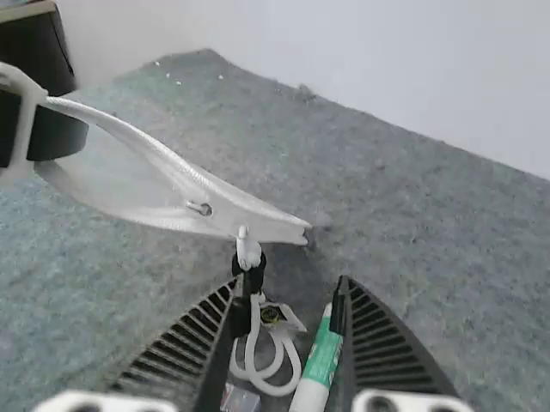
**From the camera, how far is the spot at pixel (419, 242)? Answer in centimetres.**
approx. 36.9 cm

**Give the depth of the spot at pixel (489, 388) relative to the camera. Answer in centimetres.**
approx. 26.9 cm

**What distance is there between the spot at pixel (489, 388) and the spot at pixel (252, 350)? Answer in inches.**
approx. 6.6 in

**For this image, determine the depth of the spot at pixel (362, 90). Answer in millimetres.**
approx. 545 mm

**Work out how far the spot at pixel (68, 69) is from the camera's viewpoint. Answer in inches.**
approx. 48.4 in

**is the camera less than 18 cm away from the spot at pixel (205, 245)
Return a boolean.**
false

